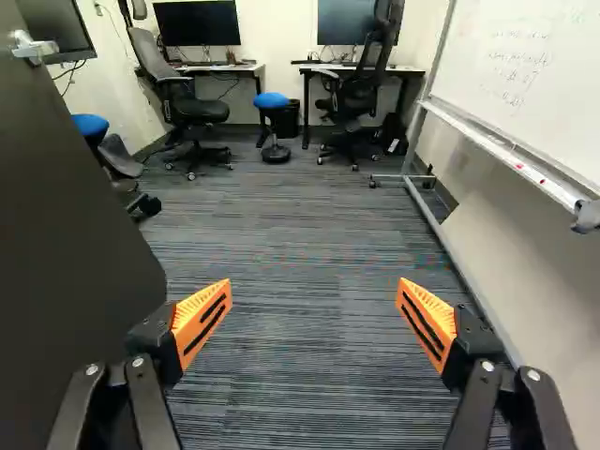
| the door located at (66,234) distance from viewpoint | 0.55 meters |
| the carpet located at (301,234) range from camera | 1.49 meters |
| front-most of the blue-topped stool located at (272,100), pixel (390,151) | the blue-topped stool located at (272,100) |
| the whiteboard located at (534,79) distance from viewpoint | 0.76 meters |
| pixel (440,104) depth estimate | 1.37 meters |
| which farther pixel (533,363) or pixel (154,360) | pixel (533,363) |
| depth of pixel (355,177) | 2.11 meters |
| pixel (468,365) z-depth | 0.11 meters |
